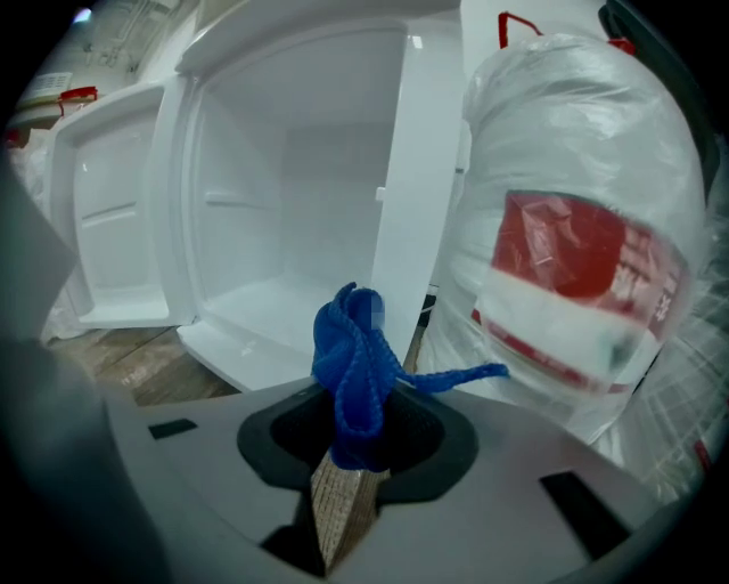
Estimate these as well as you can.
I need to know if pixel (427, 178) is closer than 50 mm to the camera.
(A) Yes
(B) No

(B)

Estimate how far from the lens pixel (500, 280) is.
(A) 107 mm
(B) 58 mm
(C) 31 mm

(A)

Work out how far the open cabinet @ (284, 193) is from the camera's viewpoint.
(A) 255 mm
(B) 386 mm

(A)

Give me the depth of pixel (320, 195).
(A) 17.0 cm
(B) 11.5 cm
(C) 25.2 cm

(C)

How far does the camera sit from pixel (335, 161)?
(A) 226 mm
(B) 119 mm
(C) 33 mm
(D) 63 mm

(A)

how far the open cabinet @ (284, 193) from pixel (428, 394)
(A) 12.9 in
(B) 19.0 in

(A)

